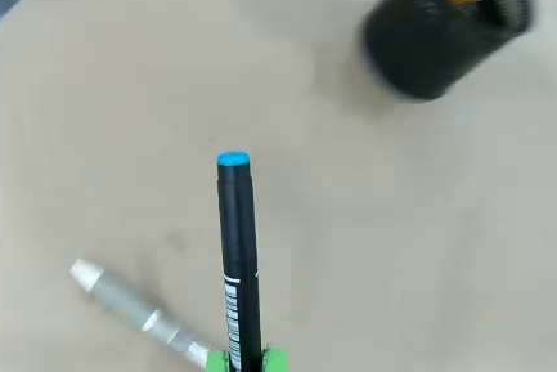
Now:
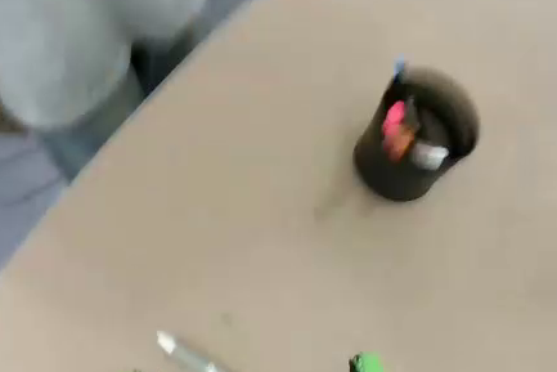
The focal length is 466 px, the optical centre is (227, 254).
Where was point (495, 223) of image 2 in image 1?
[522, 145]
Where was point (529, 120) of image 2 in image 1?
[548, 40]
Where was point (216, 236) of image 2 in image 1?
[167, 121]
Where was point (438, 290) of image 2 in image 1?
[461, 218]
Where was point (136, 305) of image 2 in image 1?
[45, 217]
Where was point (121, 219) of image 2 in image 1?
[32, 95]
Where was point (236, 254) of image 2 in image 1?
[194, 147]
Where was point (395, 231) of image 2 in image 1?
[409, 136]
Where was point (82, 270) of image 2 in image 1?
out of view
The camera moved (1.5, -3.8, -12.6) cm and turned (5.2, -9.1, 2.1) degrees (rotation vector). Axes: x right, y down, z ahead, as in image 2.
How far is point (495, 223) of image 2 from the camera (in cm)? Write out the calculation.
In image 1: (522, 145)
Lens distortion: too large to triangulate
Estimated depth: about 40.1 cm
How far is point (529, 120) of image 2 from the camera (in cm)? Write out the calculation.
In image 1: (548, 40)
Lens distortion: too large to triangulate
Estimated depth: about 42.7 cm
